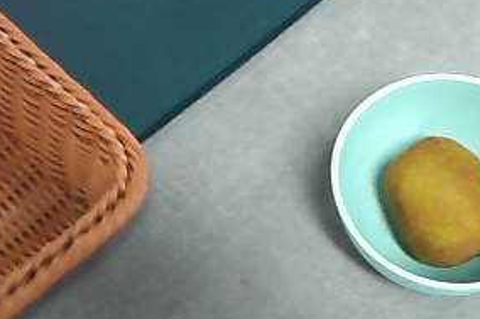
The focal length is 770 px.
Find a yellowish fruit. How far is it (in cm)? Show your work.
Location: (441, 200)
Edges: (410, 146), (474, 257)
Apparent size = sqrt((474 - 410)**2 + (257 - 146)**2) = 128 px
True size ~ 6.8 cm
Depth = focal length * true size / apparent size = 770 * 6.8 / 128 = 40.9 cm
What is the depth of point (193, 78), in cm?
45.7
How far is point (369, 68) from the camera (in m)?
0.47
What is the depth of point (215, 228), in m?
0.42
